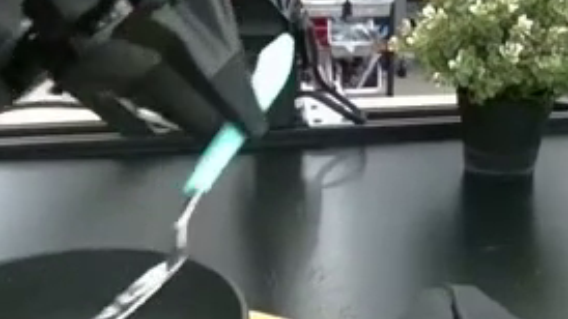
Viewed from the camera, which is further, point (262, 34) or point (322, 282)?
point (262, 34)

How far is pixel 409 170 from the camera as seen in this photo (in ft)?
1.989

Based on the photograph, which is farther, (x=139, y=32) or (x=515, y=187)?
(x=515, y=187)

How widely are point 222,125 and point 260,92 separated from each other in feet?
0.094

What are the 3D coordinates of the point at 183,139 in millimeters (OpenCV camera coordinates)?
(-97, -18, 694)

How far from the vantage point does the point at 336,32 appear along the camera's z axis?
219.6 cm

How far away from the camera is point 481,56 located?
50.7 centimetres

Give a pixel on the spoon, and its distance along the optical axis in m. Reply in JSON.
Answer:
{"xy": [218, 160], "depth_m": 0.297}

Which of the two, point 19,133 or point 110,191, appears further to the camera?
point 19,133

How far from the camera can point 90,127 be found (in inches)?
28.57

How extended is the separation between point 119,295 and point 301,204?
24.3 cm

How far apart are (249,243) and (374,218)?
9.9 centimetres

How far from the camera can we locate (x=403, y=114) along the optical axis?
726 millimetres

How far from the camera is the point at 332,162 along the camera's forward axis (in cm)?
63.8

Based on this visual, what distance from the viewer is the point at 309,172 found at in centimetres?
61.4

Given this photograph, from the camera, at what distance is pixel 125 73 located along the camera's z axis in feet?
0.961

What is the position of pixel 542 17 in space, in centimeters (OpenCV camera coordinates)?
(19.5, -10.7, 48.9)

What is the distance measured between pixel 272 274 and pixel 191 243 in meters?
0.079
